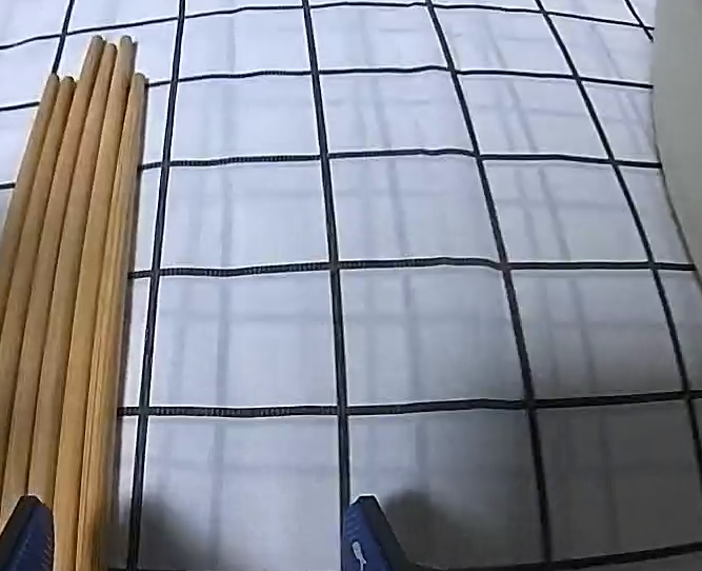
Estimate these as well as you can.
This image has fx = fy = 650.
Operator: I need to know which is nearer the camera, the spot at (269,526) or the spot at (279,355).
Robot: spot at (269,526)
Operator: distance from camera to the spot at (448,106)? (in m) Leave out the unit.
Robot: 0.203
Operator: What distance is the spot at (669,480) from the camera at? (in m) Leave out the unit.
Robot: 0.143
